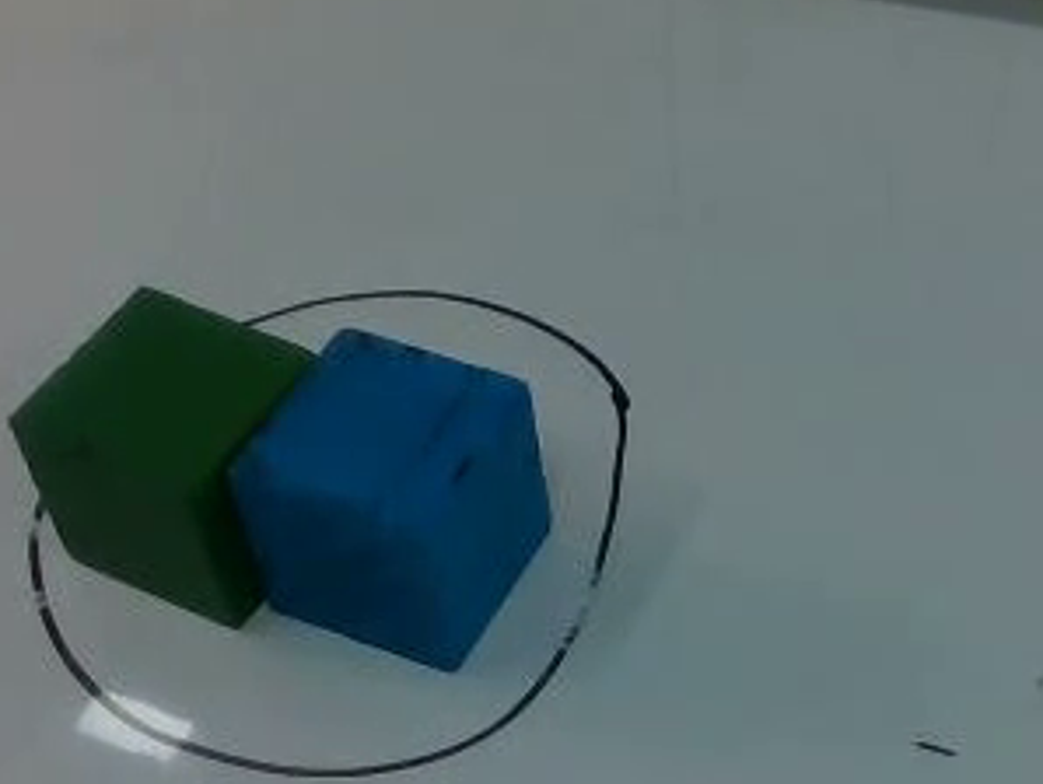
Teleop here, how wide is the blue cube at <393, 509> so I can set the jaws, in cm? 7.2
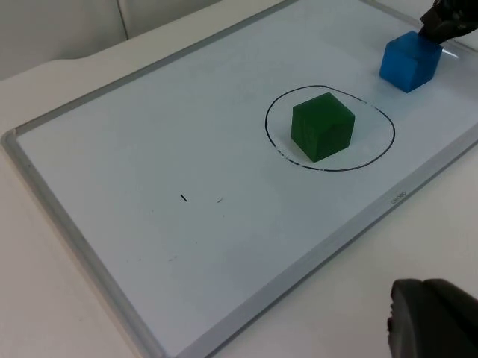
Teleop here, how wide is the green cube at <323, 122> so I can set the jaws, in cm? 7.4
